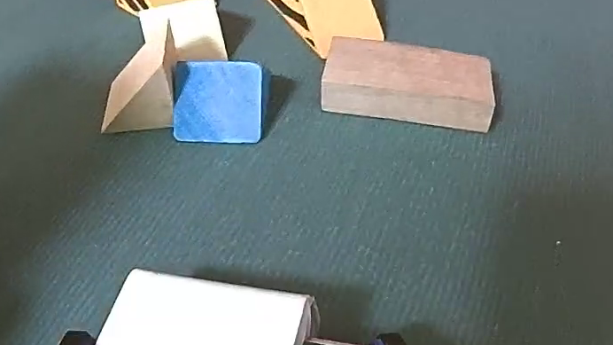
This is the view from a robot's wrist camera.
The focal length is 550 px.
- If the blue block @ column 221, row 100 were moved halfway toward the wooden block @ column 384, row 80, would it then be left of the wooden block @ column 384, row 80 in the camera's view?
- Yes
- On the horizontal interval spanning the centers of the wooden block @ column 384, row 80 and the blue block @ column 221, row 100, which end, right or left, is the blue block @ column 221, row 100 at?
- Left
